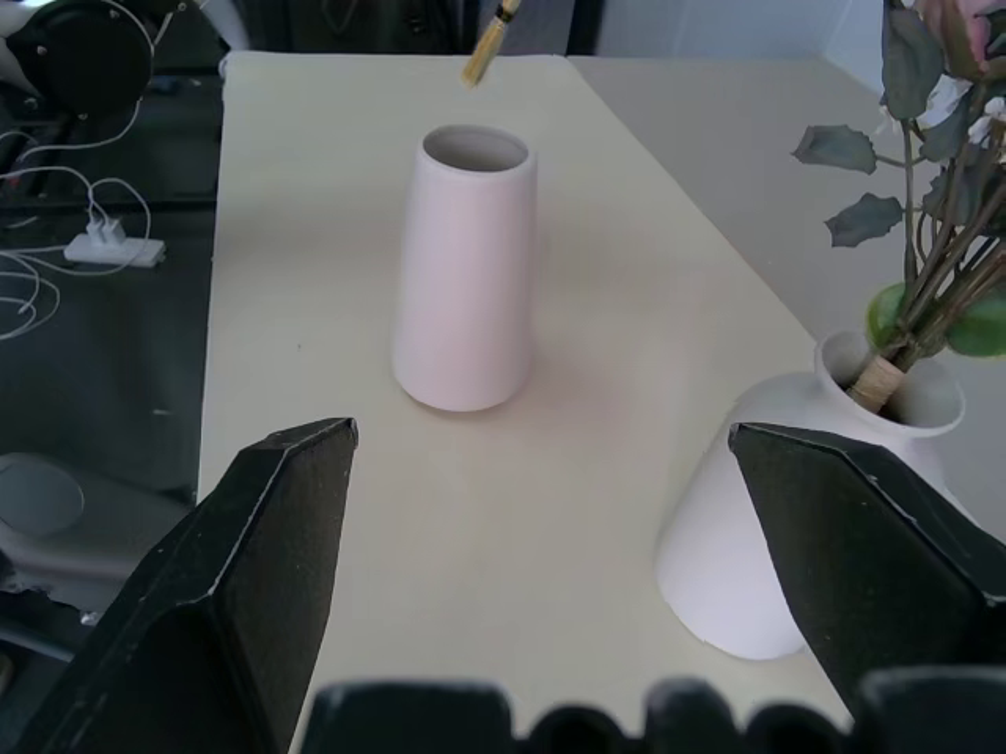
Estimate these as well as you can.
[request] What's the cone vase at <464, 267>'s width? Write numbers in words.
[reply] six centimetres
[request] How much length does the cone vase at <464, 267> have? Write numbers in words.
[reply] fourteen centimetres
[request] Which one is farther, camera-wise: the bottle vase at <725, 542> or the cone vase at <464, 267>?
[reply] the cone vase
